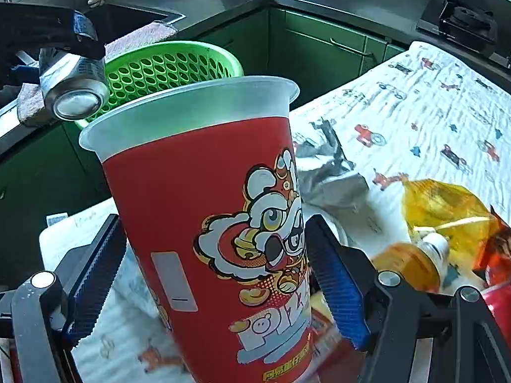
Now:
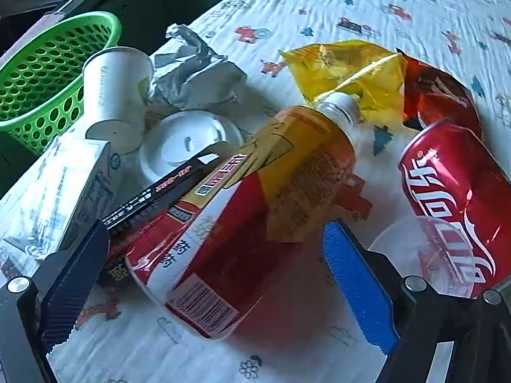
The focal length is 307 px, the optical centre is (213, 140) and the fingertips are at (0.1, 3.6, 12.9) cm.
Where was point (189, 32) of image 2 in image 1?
[329, 129]
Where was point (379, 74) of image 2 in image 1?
[471, 227]
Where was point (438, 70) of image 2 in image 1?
[510, 229]
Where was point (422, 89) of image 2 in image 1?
[496, 246]
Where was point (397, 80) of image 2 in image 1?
[482, 234]
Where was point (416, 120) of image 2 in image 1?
[483, 271]
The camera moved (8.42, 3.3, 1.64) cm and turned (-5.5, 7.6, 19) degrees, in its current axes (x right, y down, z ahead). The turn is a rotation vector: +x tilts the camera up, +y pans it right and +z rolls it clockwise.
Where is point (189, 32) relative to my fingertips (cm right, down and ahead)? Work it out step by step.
In image 1: (329, 129)
Lens distortion: too large to triangulate
Depth by eye ≈ 27.2 cm
Right of the camera ≈ -2.2 cm
Down from the camera ≈ -10.0 cm
From the fingertips = (right, down, depth) - fingertips = (-2.2, -10.0, 27.2) - (0.1, 3.6, 12.9) = (-2.3, -13.6, 14.3) cm
If I closed now, would that point be between the fingertips? no
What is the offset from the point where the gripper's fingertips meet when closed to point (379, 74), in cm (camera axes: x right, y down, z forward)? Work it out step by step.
In image 1: (471, 227)
Lens distortion: too large to triangulate
Depth by eye ≈ 20.9 cm
Right of the camera ≈ 12.9 cm
Down from the camera ≈ -5.1 cm
From the fingertips = (right, down, depth) - fingertips = (12.9, -5.1, 20.9) - (0.1, 3.6, 12.9) = (12.8, -8.7, 8.0) cm
If I closed now, would that point be between the fingertips? no
